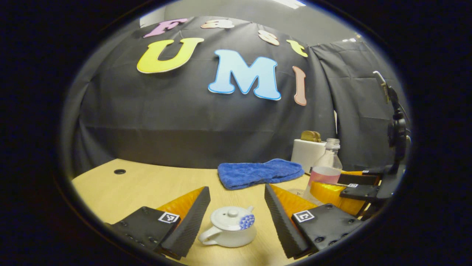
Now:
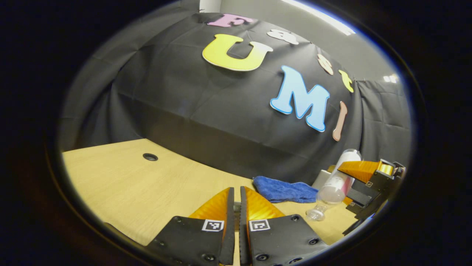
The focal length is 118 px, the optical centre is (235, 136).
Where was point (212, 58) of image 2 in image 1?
[145, 67]
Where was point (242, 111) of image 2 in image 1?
[182, 105]
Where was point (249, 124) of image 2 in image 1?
[193, 115]
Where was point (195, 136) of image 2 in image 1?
[151, 142]
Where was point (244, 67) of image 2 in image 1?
[175, 65]
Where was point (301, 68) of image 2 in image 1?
[238, 47]
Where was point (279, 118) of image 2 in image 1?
[224, 100]
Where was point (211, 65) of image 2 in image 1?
[146, 74]
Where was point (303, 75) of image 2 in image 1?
[241, 52]
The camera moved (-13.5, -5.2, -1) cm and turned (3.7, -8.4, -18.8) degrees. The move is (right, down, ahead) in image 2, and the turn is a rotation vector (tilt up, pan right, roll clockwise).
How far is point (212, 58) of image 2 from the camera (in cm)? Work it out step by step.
Same point in image 1: (145, 67)
Lens distortion: too large to triangulate
Depth: about 46.2 cm
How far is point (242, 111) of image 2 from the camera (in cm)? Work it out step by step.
Same point in image 1: (182, 105)
Lens distortion: too large to triangulate
Depth: about 51.3 cm
